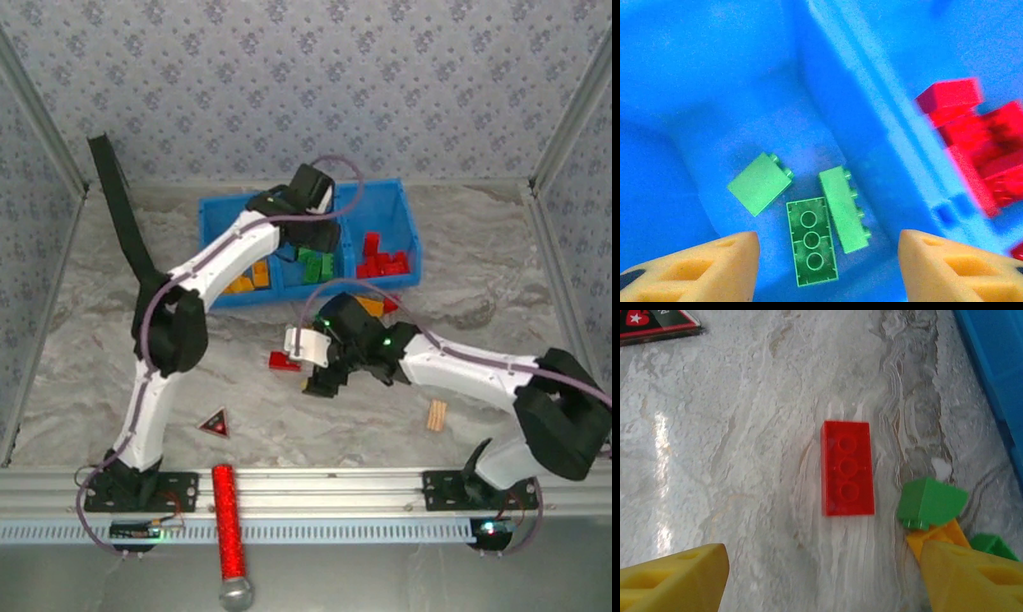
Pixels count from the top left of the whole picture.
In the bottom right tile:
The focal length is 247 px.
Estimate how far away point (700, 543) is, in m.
0.158
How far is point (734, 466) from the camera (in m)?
0.172
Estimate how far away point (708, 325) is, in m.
0.189
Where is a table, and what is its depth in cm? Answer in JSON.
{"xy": [746, 435], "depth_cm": 17.7}
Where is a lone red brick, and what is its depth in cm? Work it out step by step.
Position in the image: (847, 468)
Endpoints: (845, 421), (848, 515)
Size in the image = √((848 - 845)² + (515 - 421)²) = 94 px
Actual size ≈ 6.3 cm
Distance = focal length · actual size / size in the image = 247 · 6.3 / 94 = 16.6 cm
